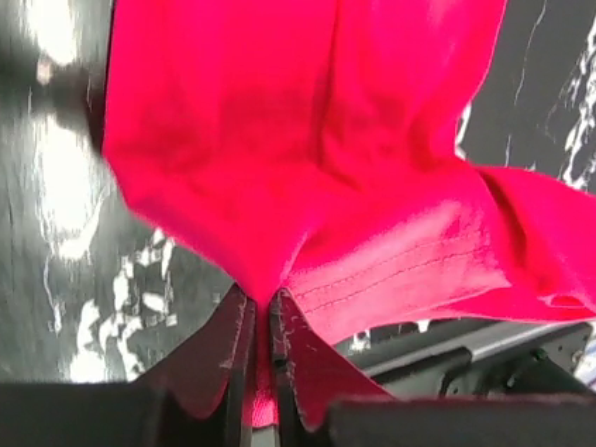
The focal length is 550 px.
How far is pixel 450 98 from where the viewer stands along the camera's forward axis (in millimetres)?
312

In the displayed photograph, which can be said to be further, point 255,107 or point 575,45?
point 575,45

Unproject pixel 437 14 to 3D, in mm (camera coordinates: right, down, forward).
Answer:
(71, -107, 285)

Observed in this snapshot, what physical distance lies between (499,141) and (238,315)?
0.30 meters

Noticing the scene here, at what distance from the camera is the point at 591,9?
36.2 centimetres

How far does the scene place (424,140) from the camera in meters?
0.31

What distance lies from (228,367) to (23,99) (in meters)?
0.17

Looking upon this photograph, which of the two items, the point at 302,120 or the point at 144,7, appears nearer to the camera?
the point at 144,7

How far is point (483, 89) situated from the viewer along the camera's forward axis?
341mm

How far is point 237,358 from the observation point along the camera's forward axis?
0.09 meters

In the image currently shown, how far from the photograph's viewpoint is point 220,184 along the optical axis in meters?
0.25

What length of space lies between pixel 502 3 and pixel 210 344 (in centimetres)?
28.2

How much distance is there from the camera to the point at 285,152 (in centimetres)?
27.6

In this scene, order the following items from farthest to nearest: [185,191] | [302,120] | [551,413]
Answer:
1. [302,120]
2. [185,191]
3. [551,413]

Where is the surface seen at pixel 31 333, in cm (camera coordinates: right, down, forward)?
(-12.5, 5.2, 25.1)

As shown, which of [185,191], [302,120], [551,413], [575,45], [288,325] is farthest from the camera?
[575,45]

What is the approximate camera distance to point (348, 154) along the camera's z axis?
11.44 inches

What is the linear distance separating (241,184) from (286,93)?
49 millimetres

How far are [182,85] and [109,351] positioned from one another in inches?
5.56

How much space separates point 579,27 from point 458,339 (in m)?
0.25

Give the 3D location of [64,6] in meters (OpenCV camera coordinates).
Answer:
(-0.088, -0.082, 0.202)

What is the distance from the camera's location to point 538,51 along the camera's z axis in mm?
353

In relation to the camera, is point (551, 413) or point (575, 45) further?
point (575, 45)
